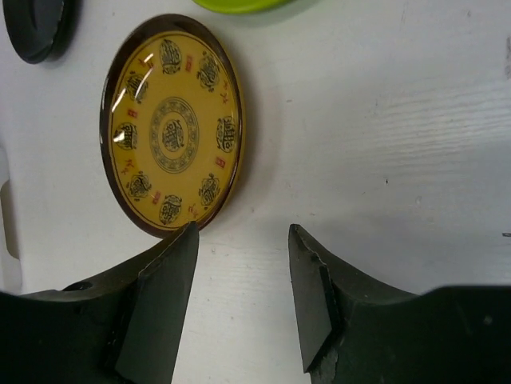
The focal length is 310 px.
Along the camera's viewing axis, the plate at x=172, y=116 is twenty-three centimetres out.
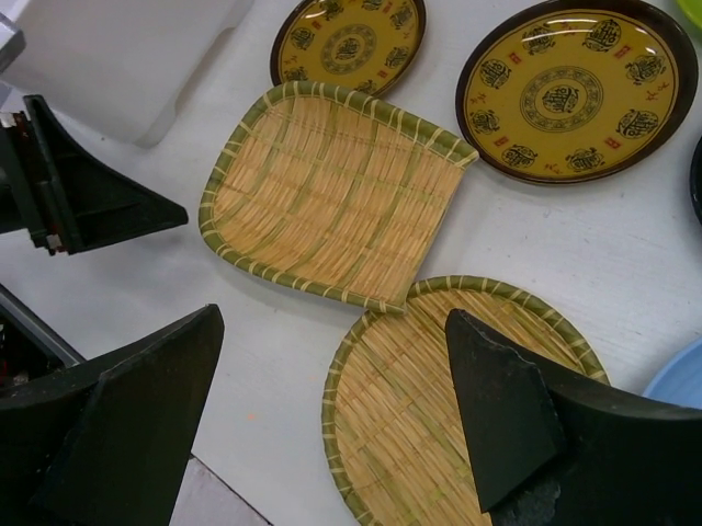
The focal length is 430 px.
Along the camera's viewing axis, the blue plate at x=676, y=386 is twenty-four centimetres out.
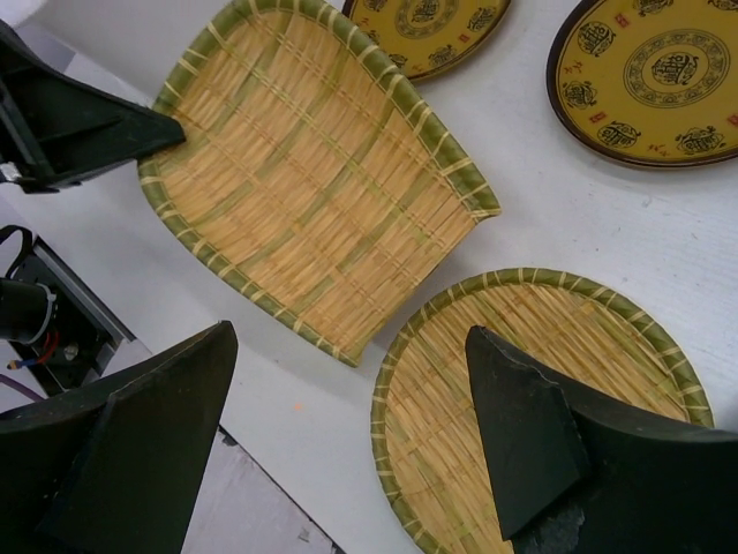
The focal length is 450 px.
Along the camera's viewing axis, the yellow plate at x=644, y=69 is twenty-eight centimetres out.
